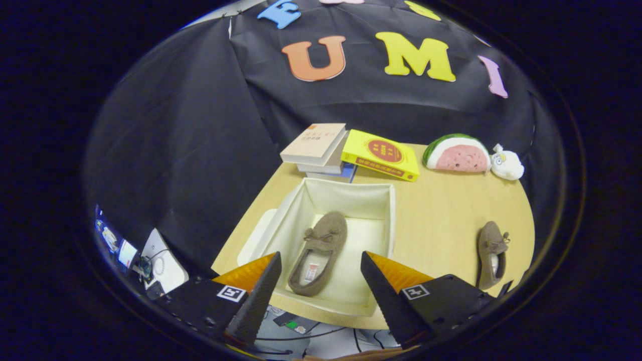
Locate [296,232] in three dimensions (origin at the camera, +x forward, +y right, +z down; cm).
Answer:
(32.4, -6.1, 12.1)

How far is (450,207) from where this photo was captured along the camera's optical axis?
15.01 inches

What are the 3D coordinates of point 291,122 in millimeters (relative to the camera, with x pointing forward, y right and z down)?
(897, -208, -418)

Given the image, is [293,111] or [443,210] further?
[293,111]

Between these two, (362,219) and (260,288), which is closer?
(260,288)

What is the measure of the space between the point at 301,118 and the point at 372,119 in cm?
39.8

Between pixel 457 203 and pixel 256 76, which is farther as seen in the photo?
pixel 256 76

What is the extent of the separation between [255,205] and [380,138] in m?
0.547

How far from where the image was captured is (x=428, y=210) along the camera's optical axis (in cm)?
39.6

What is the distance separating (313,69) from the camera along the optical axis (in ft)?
2.077

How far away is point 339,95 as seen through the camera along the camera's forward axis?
70.8 centimetres

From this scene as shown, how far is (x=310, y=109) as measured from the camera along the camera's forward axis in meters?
0.800

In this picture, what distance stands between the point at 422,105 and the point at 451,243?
71.2cm

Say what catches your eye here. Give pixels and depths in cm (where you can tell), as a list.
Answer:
- yellow book (381, 155): 50.8 cm
- small white plush toy (506, 163)
- watermelon-slice plush (456, 153): 42.6 cm
- storage box (383, 210)
- light wooden table (451, 220): 34.4 cm

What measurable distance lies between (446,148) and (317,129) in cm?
54.1

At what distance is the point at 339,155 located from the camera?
1.781 feet

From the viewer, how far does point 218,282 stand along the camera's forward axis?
2.79 inches

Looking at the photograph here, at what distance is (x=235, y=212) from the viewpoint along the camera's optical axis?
2.828ft
